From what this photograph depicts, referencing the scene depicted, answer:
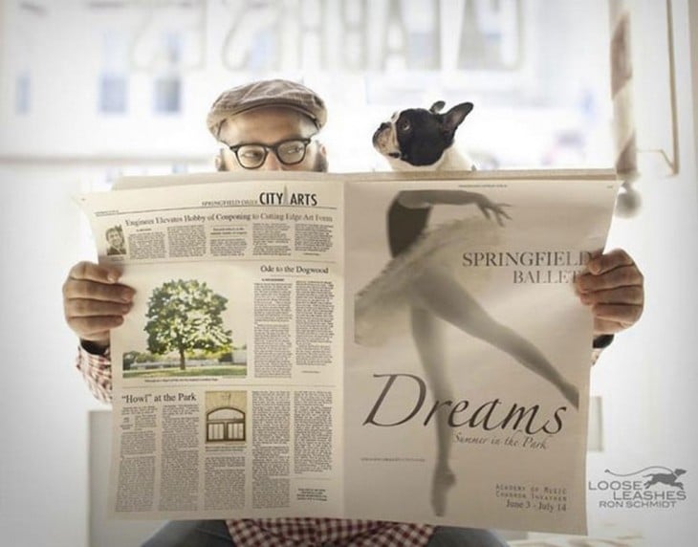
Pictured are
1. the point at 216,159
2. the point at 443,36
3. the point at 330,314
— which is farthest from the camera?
the point at 443,36

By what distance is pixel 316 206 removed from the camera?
771 millimetres

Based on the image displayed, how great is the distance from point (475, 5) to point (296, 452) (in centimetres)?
77

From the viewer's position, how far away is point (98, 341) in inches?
32.4

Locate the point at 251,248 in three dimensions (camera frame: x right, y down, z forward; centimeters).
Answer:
(-10, -3, 78)

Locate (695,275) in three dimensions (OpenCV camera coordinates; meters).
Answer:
(0.54, 0.00, 1.14)

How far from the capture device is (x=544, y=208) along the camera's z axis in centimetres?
76

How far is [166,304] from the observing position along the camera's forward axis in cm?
79

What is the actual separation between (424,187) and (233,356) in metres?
0.27

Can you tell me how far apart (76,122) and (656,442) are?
3.43ft

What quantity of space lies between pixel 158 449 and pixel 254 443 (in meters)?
0.11

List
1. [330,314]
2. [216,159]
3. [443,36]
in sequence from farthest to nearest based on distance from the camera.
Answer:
1. [443,36]
2. [216,159]
3. [330,314]

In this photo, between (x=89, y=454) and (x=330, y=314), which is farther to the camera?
(x=89, y=454)

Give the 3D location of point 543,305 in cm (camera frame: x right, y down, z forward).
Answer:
(21, 3, 77)

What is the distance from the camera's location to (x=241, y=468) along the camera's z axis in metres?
0.80

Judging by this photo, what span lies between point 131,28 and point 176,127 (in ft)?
0.58

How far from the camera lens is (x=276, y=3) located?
1164mm

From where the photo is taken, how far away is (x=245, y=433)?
80cm

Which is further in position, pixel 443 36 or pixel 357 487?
pixel 443 36

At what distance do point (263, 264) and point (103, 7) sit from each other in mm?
637

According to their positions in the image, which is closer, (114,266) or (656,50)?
(114,266)

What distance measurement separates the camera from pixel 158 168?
1.15 m

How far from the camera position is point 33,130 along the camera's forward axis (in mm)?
1145
